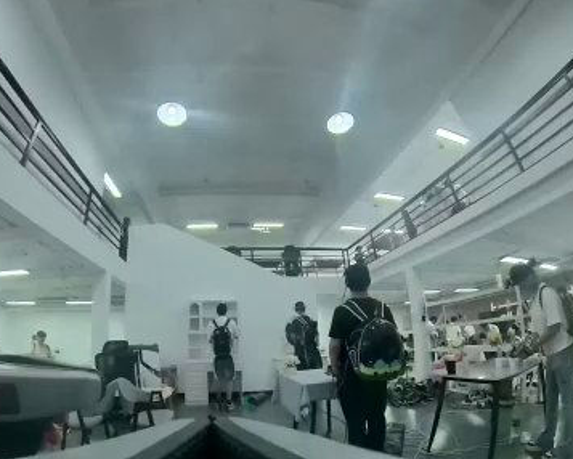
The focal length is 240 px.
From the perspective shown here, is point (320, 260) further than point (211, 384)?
Yes

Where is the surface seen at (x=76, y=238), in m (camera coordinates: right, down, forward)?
(-2.961, -0.045, 2.656)

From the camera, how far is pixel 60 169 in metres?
2.824

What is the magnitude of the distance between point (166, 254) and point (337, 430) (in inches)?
183.61

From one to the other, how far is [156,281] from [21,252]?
2787mm

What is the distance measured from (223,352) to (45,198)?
367.9cm

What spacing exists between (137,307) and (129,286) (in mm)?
525

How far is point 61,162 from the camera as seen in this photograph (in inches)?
102.96

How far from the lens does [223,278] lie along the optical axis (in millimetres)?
5056

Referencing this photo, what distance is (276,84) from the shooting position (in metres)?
5.226

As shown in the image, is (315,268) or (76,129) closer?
(76,129)

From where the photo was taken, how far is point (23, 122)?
1.909 meters

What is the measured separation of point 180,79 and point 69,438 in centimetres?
639.0

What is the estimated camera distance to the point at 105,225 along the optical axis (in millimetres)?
4056

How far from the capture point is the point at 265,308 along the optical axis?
200.38 inches

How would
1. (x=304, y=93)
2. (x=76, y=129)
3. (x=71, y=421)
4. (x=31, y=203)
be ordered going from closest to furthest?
(x=71, y=421) < (x=31, y=203) < (x=76, y=129) < (x=304, y=93)

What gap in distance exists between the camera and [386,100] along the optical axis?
227.78 inches

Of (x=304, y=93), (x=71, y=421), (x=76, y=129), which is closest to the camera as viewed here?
(x=71, y=421)

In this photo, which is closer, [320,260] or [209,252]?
[209,252]

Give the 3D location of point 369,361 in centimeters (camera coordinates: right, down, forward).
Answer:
(65.9, 91.3, 163.0)

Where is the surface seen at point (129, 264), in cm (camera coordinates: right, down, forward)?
(-343.0, 63.2, 455.2)

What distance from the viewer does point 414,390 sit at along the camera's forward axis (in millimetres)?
3753

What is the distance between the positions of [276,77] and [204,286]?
4.718 metres
